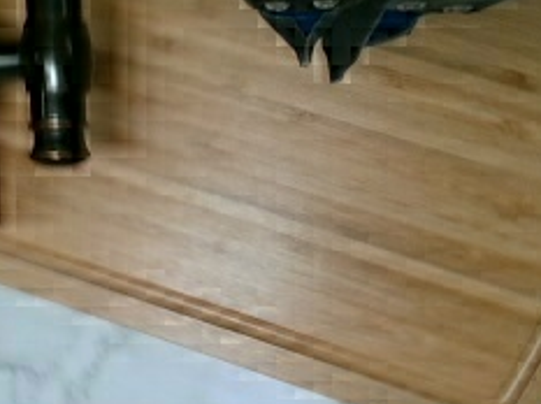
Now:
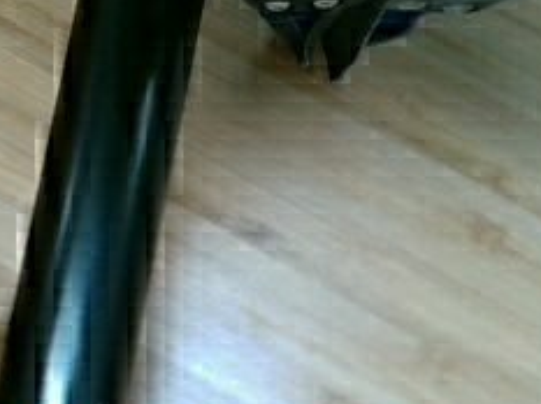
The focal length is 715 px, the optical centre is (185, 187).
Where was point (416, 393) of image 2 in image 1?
[202, 23]
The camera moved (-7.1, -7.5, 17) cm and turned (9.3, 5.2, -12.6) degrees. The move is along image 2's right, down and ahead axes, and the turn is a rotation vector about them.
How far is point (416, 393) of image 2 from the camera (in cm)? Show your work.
In image 1: (202, 23)
Lens distortion: small
Without the rotation = (202, 23) rotated by (-9.3, -5.2, 12.6) degrees = (160, 141)
Shift in x = 160 - 416 = -256 px
Pixels from centre = 160 - 185 = -25 px
Depth = (focal length × move right - pixels from centre × move ahead) / shift = (715 × (-7.1) - (-25) × 17) / (-256) = (-5076.5 - (-425)) / (-256) = -4651.5 / (-256) = 18.2 cm
